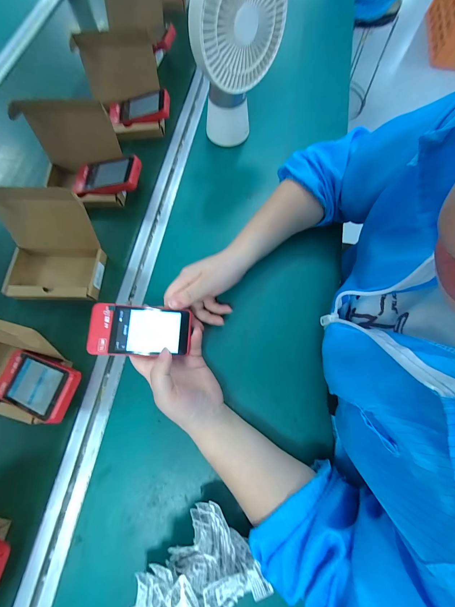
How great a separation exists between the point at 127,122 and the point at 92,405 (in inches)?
19.71

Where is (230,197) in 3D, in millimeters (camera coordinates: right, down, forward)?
(7, -199, 482)

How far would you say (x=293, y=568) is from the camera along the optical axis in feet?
0.86

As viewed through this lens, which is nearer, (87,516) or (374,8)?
(87,516)

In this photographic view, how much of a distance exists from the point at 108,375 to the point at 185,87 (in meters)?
0.66

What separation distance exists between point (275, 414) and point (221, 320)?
14.5 centimetres

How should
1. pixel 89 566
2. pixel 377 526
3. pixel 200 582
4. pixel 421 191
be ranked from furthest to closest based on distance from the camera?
pixel 89 566 → pixel 200 582 → pixel 377 526 → pixel 421 191

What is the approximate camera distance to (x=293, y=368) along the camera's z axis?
38.8cm

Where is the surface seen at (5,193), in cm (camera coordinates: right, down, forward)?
(-30.7, -15.5, 37.0)

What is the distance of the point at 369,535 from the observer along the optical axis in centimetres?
23.8

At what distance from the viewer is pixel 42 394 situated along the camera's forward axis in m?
0.34

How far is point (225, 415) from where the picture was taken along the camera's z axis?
32.9cm

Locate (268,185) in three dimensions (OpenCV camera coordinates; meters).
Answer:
(0.078, -0.223, 0.483)

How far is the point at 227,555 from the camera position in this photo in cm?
29.9

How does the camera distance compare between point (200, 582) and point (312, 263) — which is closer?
point (200, 582)

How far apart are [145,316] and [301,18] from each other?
1246mm

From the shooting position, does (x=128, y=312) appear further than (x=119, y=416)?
No

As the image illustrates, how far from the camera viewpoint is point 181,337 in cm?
34.7

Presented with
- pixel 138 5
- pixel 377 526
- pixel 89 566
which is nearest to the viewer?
pixel 377 526

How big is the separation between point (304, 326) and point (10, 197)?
1.508 feet

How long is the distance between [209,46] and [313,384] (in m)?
0.46

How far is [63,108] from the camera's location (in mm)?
400

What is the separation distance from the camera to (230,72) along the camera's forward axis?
34.5 centimetres
